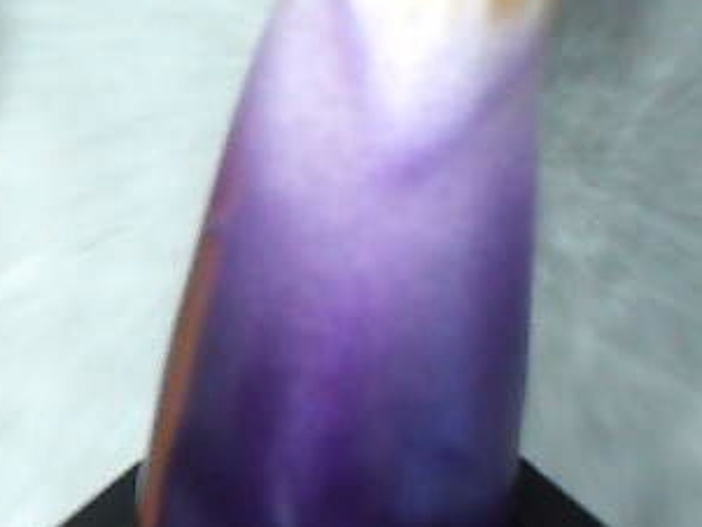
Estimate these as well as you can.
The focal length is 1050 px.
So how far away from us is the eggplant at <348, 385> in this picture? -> Maybe 8.0 cm.
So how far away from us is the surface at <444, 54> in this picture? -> Maybe 8.5 cm.
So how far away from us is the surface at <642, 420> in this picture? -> Maybe 15.0 cm.
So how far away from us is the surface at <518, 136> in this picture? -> Maybe 8.9 cm.
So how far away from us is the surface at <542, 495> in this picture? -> Maybe 10.8 cm.
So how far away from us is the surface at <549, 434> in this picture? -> Maybe 15.3 cm.
